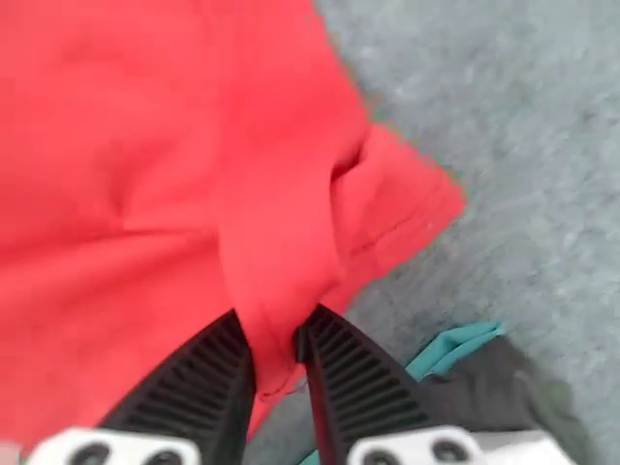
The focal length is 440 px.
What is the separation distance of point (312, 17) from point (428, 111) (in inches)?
2.46

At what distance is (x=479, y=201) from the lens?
0.20m

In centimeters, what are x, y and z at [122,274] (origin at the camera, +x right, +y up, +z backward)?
(-6.8, -1.4, -15.1)

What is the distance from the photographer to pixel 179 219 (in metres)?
0.15

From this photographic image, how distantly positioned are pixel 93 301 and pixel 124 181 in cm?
4.3

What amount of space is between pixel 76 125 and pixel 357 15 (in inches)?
4.42

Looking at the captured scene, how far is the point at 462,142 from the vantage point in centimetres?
19.6

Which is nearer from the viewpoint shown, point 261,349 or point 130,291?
point 261,349

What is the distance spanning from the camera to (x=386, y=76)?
0.18 metres

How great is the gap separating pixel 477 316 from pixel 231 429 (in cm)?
15.9

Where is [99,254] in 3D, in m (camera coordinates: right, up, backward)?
(-0.074, -0.007, -0.148)

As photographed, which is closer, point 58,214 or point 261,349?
point 261,349

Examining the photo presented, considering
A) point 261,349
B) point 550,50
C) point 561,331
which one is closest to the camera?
point 261,349

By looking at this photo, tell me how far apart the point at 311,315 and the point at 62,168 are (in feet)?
0.31

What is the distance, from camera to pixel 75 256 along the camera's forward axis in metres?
0.15

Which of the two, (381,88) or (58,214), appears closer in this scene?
(58,214)

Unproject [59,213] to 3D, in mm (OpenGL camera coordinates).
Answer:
(-85, 6, -143)

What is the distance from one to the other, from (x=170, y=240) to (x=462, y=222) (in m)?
0.13

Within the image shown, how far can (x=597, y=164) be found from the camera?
219 millimetres

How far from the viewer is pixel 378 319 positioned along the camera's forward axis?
0.20 metres

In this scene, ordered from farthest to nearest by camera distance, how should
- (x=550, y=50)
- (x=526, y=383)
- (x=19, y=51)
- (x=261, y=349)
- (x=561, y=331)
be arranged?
(x=561, y=331) > (x=550, y=50) > (x=526, y=383) > (x=19, y=51) > (x=261, y=349)

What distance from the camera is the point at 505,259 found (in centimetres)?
21.4

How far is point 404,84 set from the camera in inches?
7.25
